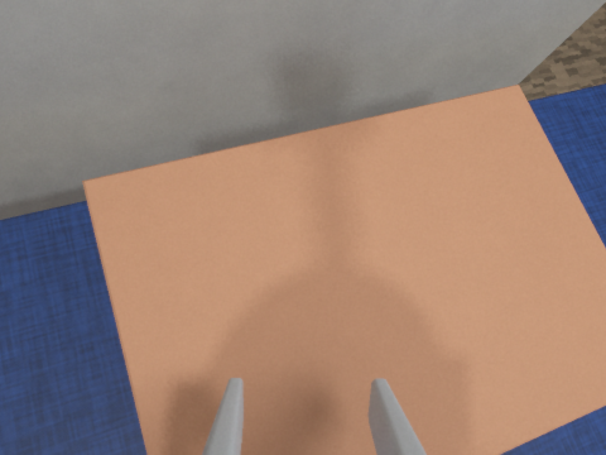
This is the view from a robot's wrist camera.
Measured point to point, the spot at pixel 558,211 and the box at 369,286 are 3 inches apart.
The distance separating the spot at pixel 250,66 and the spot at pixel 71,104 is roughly 4 inches.
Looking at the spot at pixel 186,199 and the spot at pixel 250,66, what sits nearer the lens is the spot at pixel 186,199.
